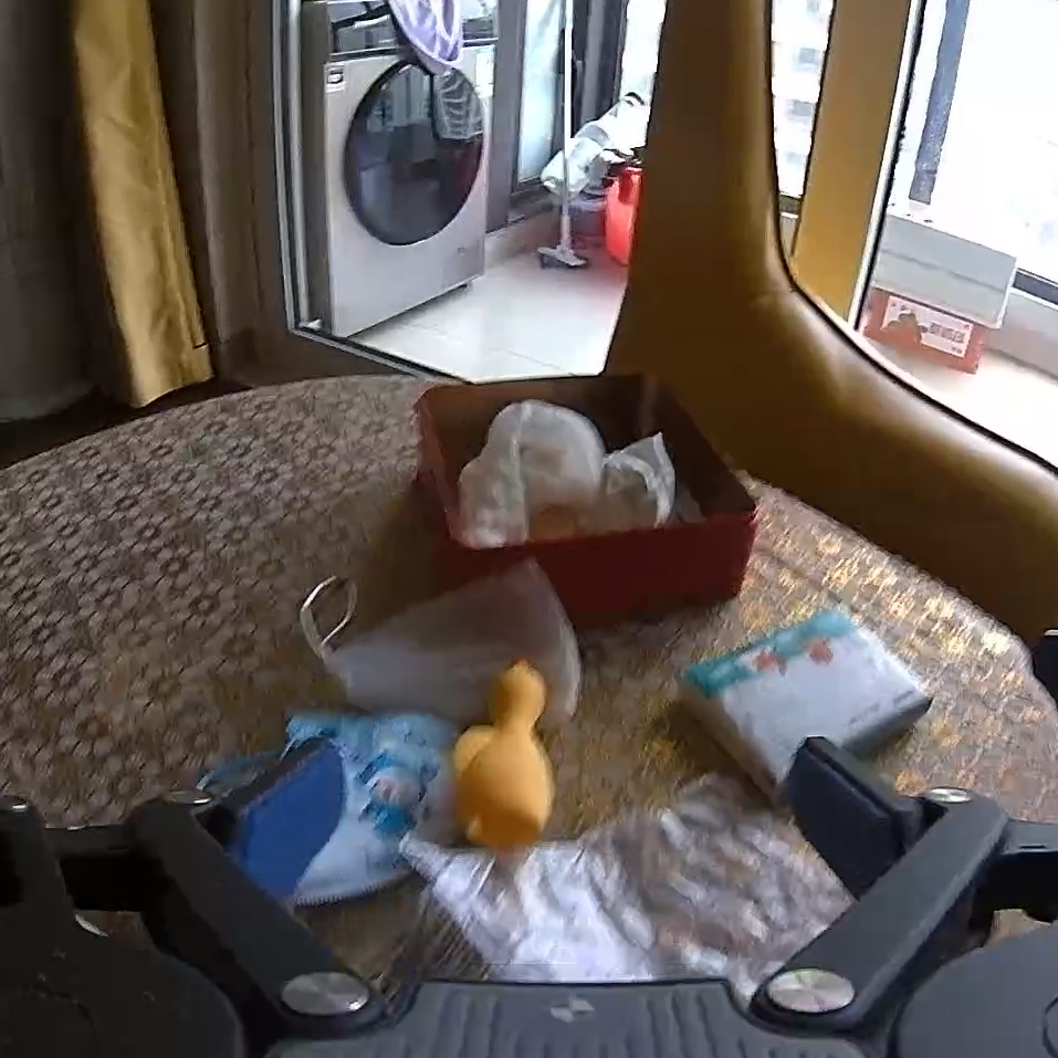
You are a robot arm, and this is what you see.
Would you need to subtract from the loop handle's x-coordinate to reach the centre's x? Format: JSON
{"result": "no"}
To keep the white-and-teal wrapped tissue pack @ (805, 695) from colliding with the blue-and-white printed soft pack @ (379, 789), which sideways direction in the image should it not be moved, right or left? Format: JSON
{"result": "left"}
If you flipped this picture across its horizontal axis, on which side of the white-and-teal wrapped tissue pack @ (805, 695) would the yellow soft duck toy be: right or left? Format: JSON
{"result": "left"}
